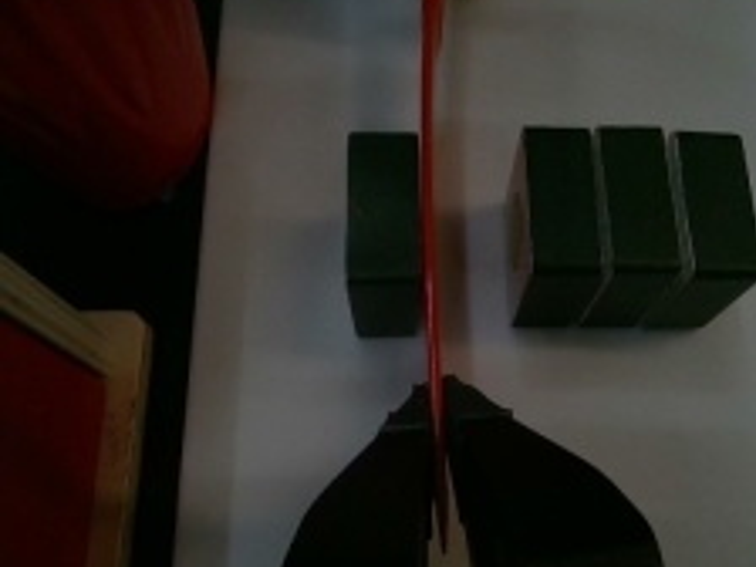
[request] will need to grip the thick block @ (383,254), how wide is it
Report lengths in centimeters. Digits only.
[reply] 1.8
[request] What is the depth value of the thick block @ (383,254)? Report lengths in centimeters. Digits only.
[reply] 13.0
